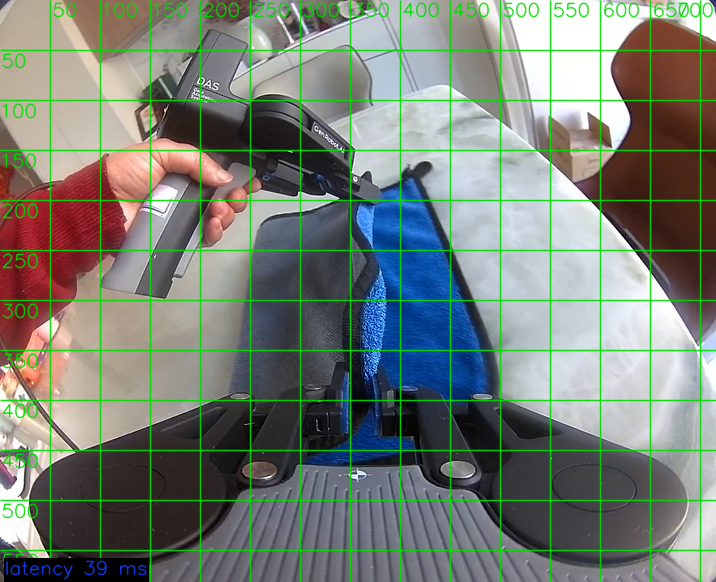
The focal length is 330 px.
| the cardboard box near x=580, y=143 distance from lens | 38.4 inches |
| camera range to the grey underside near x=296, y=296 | 10.9 inches |
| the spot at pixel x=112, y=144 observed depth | 48.4 inches |
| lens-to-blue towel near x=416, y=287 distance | 9.9 inches |
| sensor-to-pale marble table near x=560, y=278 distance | 8.2 inches |
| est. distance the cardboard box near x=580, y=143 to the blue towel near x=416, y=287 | 48.0 inches |
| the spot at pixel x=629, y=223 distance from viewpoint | 20.7 inches |
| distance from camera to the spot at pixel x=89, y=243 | 6.4 inches |
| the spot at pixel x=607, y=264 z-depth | 7.8 inches |
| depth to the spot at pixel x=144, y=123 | 49.5 inches |
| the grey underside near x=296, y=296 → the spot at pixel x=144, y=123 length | 65.1 inches |
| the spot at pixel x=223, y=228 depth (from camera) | 8.3 inches |
